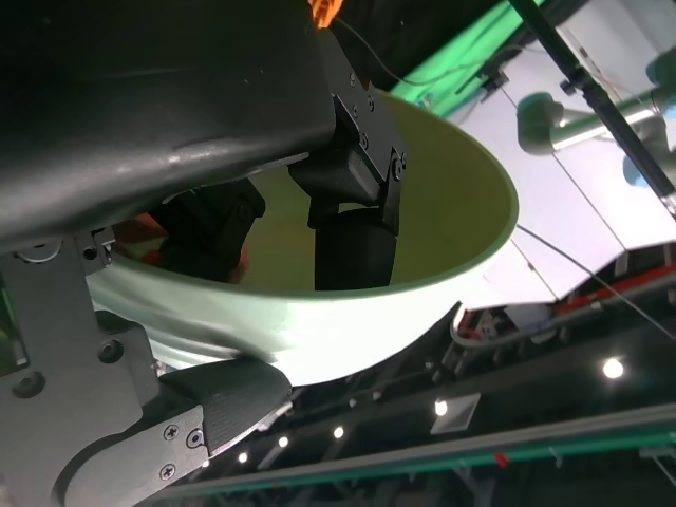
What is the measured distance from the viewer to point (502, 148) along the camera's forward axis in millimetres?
1785

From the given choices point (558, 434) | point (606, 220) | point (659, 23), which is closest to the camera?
point (659, 23)

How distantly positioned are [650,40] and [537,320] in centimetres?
350.9

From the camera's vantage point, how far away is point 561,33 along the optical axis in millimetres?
1395

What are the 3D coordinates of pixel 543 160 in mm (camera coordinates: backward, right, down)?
(-1721, 825, -394)

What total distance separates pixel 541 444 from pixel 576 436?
252 mm

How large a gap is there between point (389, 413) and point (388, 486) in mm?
880

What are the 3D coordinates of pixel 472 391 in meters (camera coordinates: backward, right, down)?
(-4.026, 1.237, 1.333)

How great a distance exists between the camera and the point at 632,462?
8.688 feet

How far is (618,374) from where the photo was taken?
3.078 meters

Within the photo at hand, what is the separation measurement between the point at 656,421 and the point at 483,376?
1.871 m

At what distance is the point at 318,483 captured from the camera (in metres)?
4.336

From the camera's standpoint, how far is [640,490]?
8.217 ft

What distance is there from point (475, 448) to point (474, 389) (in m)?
0.887

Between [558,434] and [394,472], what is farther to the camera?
[394,472]

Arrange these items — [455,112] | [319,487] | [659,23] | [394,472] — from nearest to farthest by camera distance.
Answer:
[659,23] → [455,112] → [394,472] → [319,487]

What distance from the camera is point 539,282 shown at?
195.5 cm

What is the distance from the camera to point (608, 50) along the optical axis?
1.333m

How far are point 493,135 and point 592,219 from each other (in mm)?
548

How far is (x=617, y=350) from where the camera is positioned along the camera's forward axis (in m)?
3.291

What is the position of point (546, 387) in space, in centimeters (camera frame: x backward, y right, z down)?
(-347.1, 169.4, 111.9)

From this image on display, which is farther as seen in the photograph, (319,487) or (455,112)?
(319,487)

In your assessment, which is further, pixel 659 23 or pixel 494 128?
pixel 494 128
